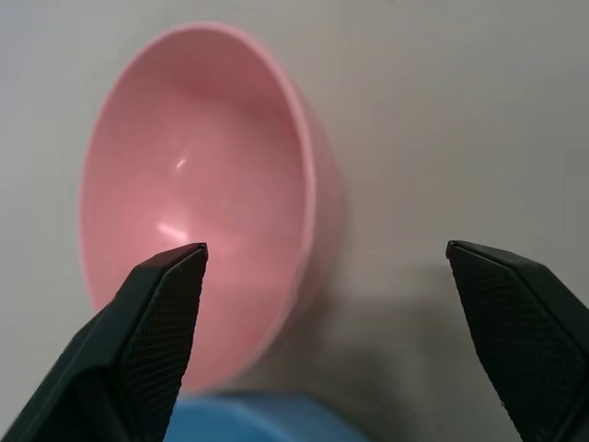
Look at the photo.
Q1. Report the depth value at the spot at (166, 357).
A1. 2.8 inches.

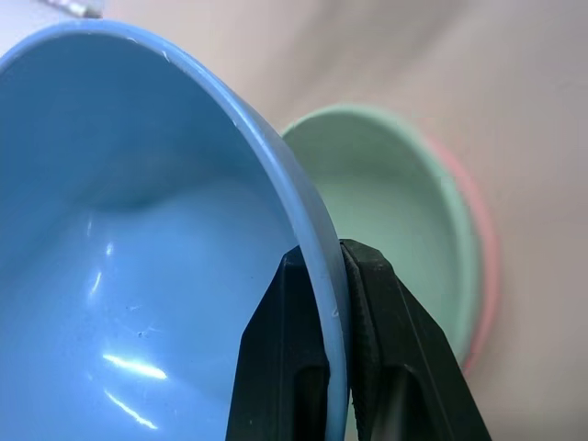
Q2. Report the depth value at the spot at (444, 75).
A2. 7.8 inches.

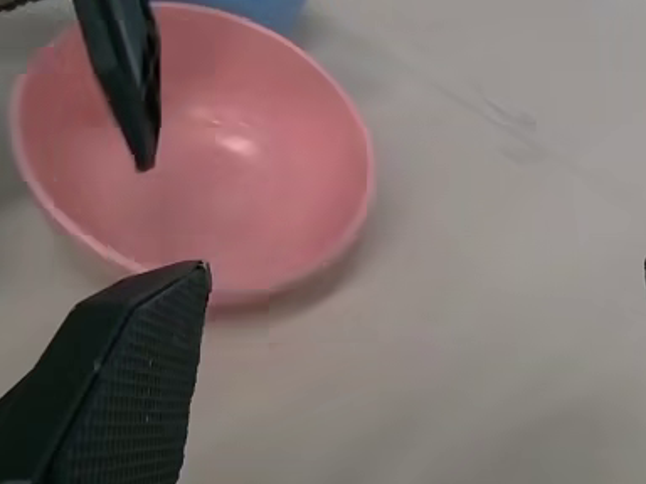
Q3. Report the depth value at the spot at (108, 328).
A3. 2.9 inches.

